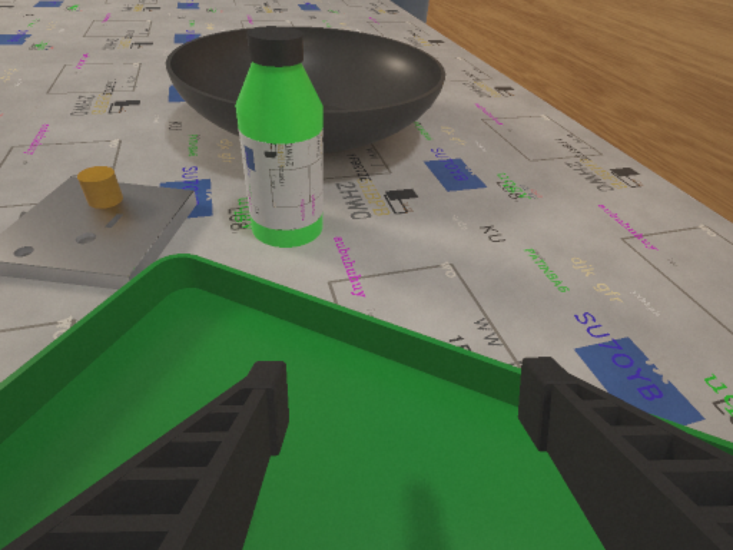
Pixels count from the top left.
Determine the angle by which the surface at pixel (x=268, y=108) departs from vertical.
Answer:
27°
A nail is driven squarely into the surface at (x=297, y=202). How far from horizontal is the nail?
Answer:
0°
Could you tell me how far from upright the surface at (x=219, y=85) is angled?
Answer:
51°
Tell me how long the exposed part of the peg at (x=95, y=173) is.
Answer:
2.1 cm
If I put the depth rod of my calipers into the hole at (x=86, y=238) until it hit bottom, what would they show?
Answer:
0.3 cm
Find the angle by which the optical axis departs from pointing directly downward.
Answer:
49°
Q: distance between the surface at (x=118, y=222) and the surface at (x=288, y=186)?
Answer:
12.1 cm
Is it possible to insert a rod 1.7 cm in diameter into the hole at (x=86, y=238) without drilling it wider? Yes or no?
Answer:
no
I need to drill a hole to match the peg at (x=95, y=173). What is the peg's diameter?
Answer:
2.3 cm
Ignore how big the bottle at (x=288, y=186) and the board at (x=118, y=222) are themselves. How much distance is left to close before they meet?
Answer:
4.8 cm
